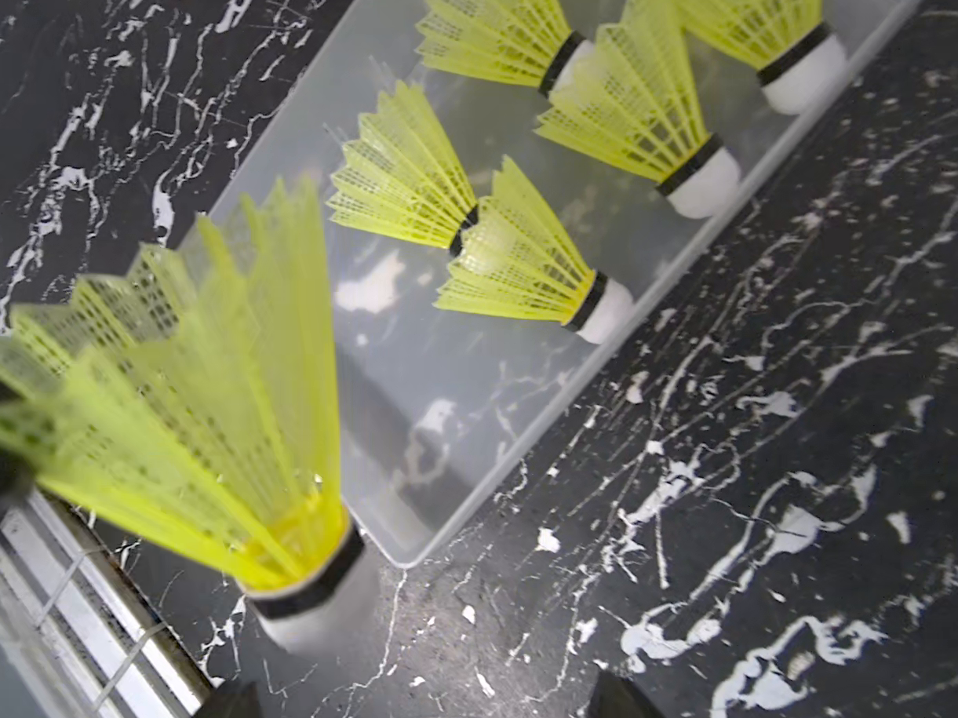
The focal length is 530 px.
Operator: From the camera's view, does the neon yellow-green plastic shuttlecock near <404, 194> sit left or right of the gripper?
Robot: left
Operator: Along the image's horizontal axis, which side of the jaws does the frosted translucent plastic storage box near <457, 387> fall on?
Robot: right
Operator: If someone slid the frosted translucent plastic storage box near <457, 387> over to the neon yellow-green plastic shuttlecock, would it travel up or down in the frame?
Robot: up
